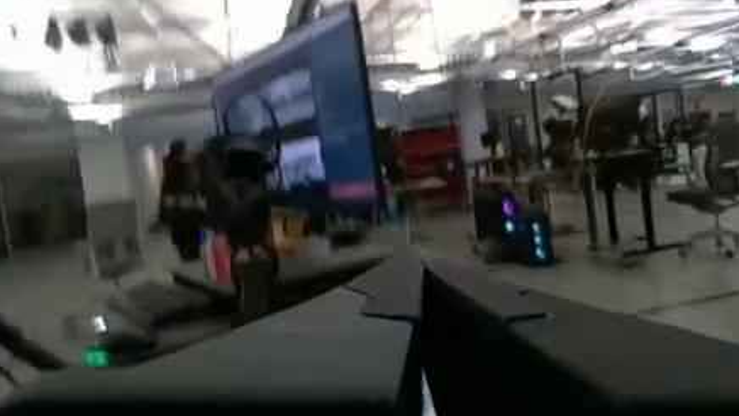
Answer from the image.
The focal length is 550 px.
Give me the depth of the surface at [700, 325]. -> ~340.1 centimetres
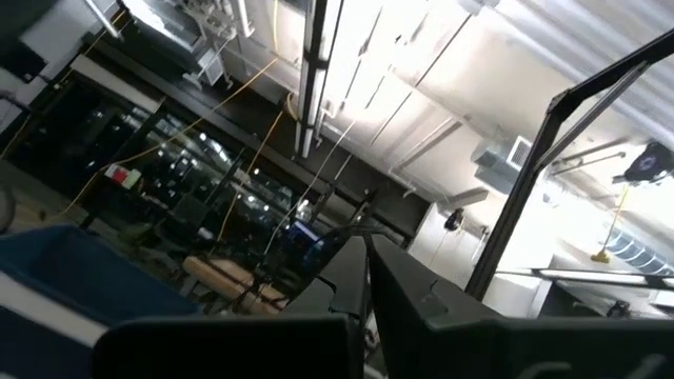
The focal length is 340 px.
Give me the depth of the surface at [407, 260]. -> ~8.5 centimetres
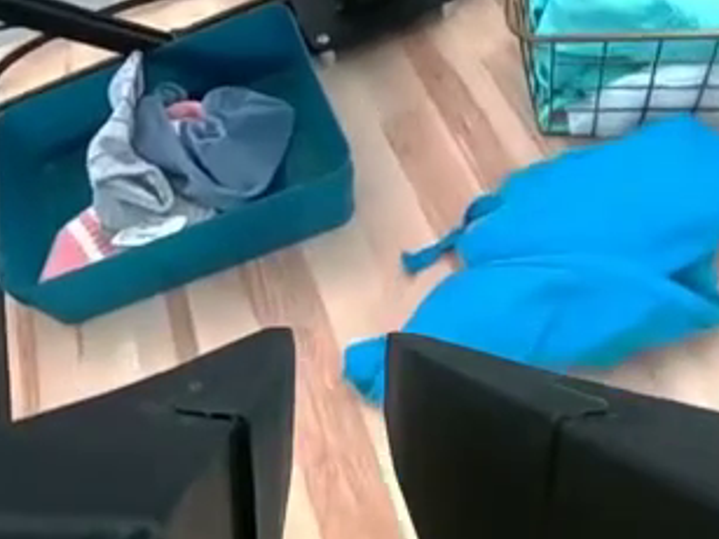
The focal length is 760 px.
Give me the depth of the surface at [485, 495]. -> ~7.6 centimetres
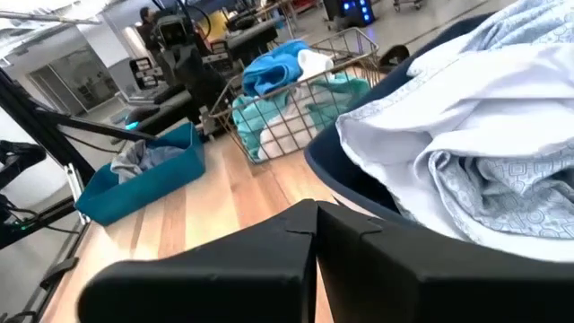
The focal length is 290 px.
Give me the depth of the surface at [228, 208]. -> ~45.8 centimetres
